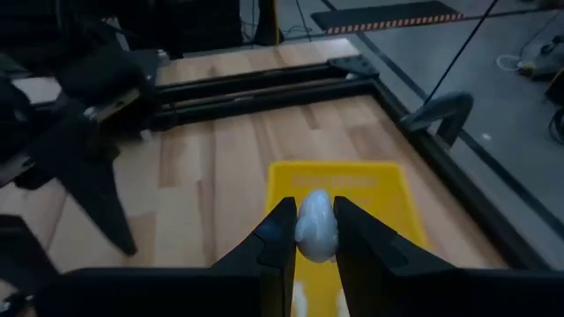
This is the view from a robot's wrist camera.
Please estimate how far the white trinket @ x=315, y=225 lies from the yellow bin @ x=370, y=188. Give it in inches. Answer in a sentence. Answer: The vector from the white trinket @ x=315, y=225 to the yellow bin @ x=370, y=188 has a length of 7.1 inches.
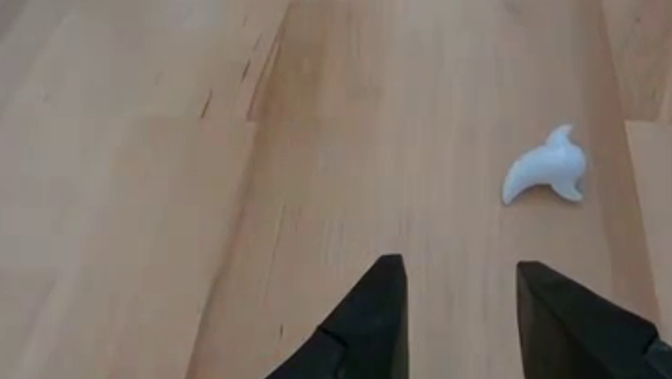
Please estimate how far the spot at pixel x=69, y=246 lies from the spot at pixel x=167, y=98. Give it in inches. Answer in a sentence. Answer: The vector from the spot at pixel x=69, y=246 to the spot at pixel x=167, y=98 has a length of 2.6 inches.
